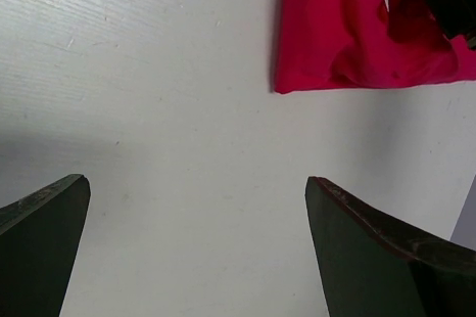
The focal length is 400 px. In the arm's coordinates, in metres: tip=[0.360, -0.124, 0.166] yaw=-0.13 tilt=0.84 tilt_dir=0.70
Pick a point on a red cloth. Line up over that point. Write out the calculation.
Red cloth: pixel (341, 40)
Where the gripper would land: (69, 112)
Gap right in the image ≈ 0.210 m
Gap up in the image ≈ 0.042 m
Image right, in the arm's axes = (cos(yaw), sin(yaw)) = (cos(-0.13), sin(-0.13)) = (0.992, -0.130)
Image up, in the arm's axes = (-sin(yaw), cos(yaw)) = (0.130, 0.992)
Move = gap right × image right + gap up × image up = 0.210 × (0.992, -0.130) + 0.042 × (0.130, 0.992) = (0.214, 0.014) m
New position = tip + move = (0.360, -0.124) + (0.214, 0.014) = (0.574, -0.110) m
Distance to move = √(0.214² + 0.014²) = 0.214 m
Lined up before the move (within 0.02 m)? 0.214 ≥ 0.02, so no
